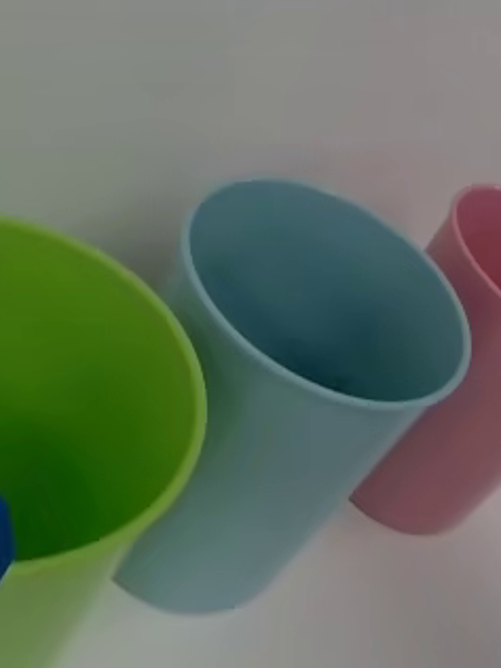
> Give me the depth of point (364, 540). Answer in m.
~0.620 metres
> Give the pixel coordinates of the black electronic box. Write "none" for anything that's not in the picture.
none
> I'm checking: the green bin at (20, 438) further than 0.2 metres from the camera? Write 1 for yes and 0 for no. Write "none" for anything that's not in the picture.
1
